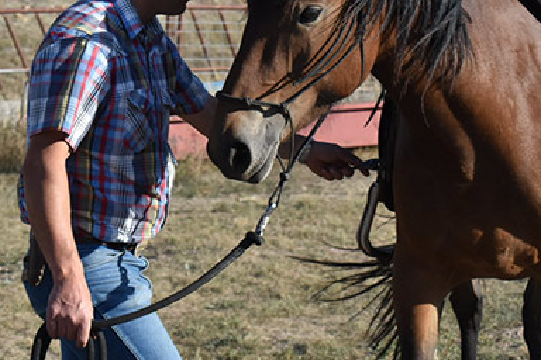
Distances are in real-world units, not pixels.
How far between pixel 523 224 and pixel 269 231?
14.1ft

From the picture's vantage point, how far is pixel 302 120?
8.34 ft

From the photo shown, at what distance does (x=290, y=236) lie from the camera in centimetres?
713

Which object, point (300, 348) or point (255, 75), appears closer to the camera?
point (255, 75)

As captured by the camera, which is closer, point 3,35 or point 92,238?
point 92,238

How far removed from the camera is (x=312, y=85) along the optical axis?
8.21 feet

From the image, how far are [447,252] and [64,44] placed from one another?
1352 millimetres

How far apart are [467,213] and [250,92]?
2.91 feet

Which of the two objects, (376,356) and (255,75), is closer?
(255,75)

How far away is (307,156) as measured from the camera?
3.33 meters

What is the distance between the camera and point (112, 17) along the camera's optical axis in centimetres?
250

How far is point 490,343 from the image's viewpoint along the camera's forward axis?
5.01m

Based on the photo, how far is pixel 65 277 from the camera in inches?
88.9

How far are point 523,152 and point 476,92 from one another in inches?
9.4

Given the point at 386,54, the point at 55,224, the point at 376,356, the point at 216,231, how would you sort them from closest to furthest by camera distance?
the point at 55,224 < the point at 386,54 < the point at 376,356 < the point at 216,231

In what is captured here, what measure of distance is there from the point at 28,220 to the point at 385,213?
18.2ft

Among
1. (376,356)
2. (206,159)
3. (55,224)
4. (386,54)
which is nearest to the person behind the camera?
(55,224)

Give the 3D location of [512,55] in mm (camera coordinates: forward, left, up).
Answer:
(2956, -689, 356)

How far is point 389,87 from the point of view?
9.25ft

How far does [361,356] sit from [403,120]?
6.88ft

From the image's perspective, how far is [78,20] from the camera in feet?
7.99

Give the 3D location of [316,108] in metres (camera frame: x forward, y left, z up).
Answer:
(2.58, -0.11, 0.18)

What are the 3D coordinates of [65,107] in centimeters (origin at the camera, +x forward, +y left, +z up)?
(230, 46, 16)
